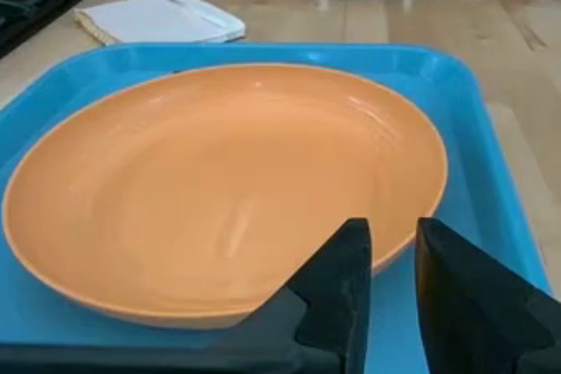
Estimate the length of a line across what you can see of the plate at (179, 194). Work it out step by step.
Real size ≈ 24.6 cm
Opposite edges: (23, 263), (426, 116)
Size in the image = √((426 - 23)² + (263 - 116)²) = 429 px
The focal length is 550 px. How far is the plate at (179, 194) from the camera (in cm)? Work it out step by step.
Depth = focal length × real size / size in the image = 550 × 24.6 / 429 = 31.5 cm
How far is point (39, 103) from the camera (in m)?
0.42
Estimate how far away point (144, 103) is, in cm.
39.1
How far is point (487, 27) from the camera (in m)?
0.61
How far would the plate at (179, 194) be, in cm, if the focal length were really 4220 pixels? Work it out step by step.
Depth = focal length × real size / size in the image = 4220 × 24.6 / 429 = 242.0 cm
